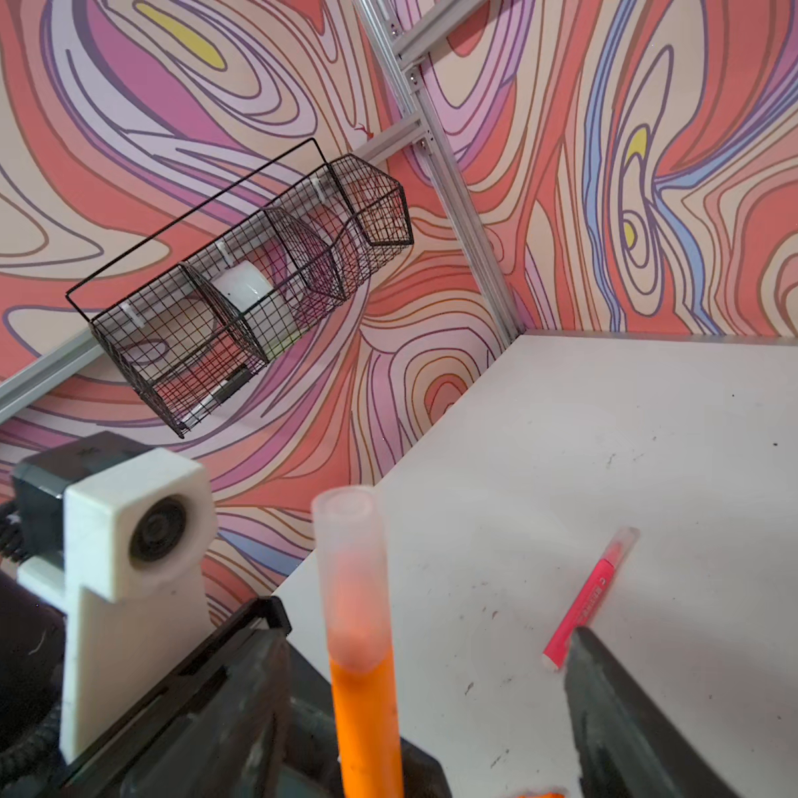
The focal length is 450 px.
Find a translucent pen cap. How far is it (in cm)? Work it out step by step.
Location: (359, 636)
Endpoints: (320, 583), (387, 576)
Size in pixels = sqrt((387 - 320)**2 + (583 - 576)**2) = 67 px
True size ~ 1.7 cm
Distance from the camera = focal length * true size / size in pixels = 450 * 1.7 / 67 = 11.4 cm
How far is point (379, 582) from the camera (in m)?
0.11
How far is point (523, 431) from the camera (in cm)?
61.2
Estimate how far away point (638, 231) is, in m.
0.59
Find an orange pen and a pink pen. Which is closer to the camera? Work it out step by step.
Orange pen: at (372, 752), depth ~ 10.0 cm
Pink pen: at (585, 605), depth ~ 38.5 cm
Compare the depths: 10.0 < 38.5
Answer: orange pen
